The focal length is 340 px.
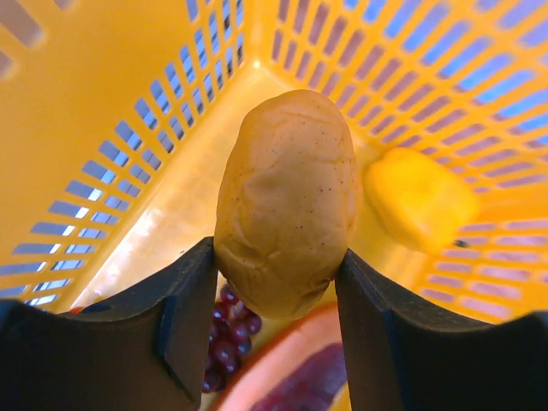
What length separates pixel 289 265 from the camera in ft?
0.394

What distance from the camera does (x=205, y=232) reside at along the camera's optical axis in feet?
0.990

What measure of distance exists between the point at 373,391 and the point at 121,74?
18.6cm

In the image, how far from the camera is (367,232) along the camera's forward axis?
1.049 ft

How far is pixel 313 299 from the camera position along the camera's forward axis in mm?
132

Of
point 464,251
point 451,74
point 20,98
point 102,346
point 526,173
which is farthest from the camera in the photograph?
point 464,251

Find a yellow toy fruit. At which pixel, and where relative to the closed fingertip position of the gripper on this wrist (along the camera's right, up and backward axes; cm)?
[419, 199], offset (11.3, 2.5, -11.7)

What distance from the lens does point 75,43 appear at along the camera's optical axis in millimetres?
142

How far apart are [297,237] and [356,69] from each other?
0.191m

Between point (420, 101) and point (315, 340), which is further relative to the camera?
point (315, 340)

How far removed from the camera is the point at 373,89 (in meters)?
0.265

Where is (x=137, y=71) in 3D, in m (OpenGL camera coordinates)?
(-0.080, 0.078, -0.188)

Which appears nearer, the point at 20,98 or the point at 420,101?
the point at 20,98

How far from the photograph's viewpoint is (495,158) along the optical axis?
0.250 m

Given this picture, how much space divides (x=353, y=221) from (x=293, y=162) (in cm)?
3.3

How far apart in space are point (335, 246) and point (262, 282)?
1.17 inches

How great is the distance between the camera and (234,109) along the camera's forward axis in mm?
317

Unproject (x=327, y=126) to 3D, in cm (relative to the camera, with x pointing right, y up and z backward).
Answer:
(1.8, 3.0, -12.3)

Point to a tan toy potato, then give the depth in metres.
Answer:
(287, 201), 0.116 metres
